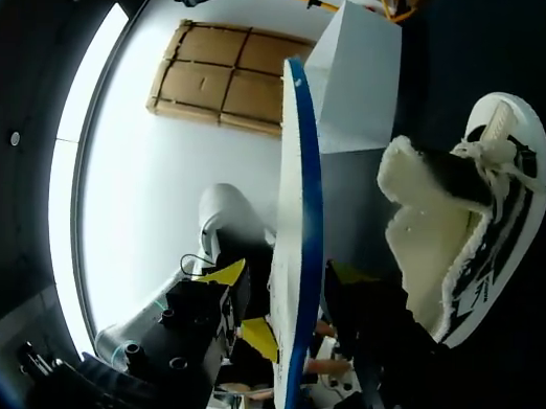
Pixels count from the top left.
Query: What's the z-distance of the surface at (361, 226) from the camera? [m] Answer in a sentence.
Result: The range from the camera to the surface at (361, 226) is 0.40 m.
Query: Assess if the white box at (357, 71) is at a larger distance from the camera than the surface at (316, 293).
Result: Yes.
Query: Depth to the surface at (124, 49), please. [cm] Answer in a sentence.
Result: Along the camera's viewing axis, the surface at (124, 49) is 130 cm out.
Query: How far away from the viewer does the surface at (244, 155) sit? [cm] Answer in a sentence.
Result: From the viewpoint of this photo, the surface at (244, 155) is 153 cm away.
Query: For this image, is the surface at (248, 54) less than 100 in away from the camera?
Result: Yes.
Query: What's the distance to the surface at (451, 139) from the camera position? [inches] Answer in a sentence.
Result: The surface at (451, 139) lies at roughly 8 in from the camera.
